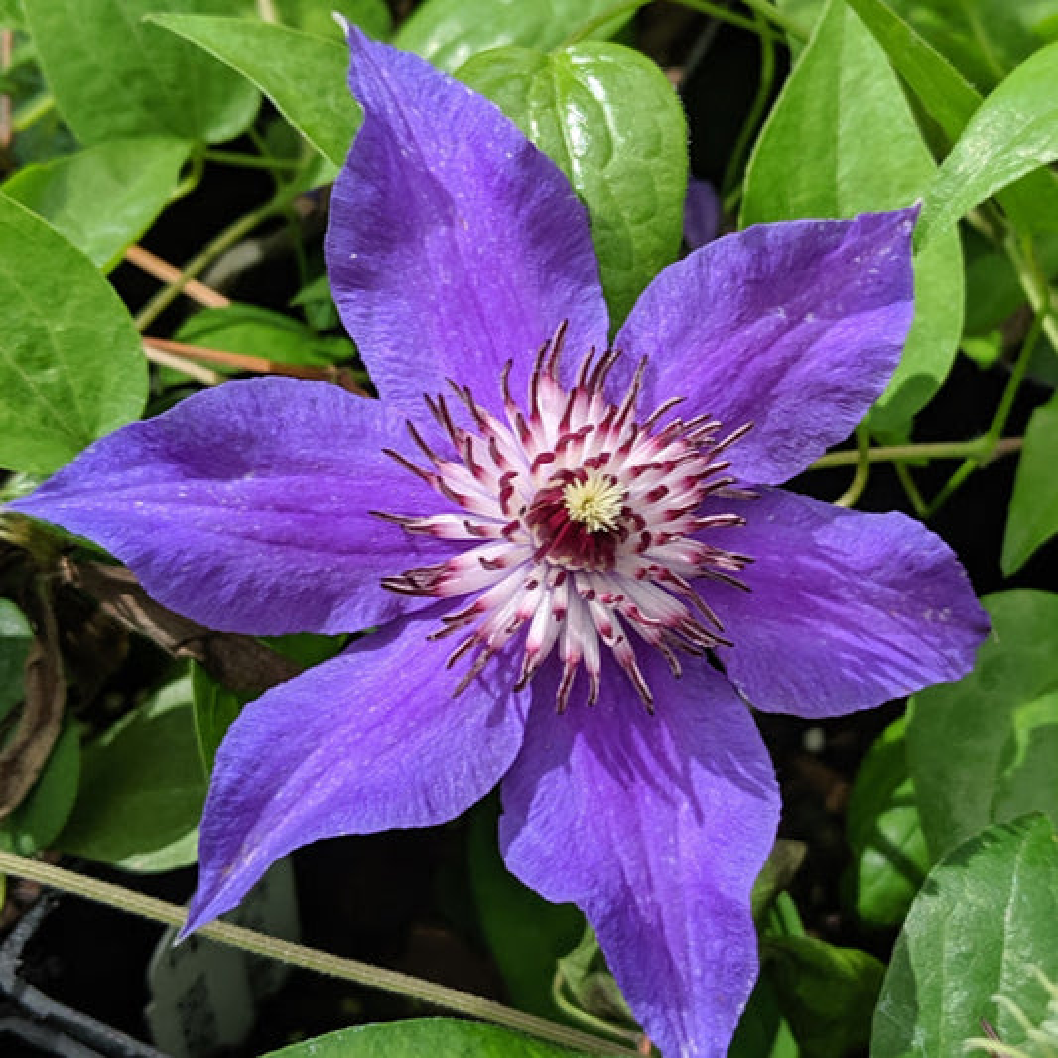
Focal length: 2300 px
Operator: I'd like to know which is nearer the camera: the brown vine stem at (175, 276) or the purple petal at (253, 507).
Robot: the purple petal
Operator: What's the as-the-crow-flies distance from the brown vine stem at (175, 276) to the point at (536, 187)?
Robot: ~0.120 m
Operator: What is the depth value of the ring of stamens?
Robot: ~0.288 m
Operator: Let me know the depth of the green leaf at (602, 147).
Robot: ~0.315 m
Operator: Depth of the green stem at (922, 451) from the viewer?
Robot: ~0.365 m
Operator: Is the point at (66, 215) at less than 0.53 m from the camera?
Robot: yes
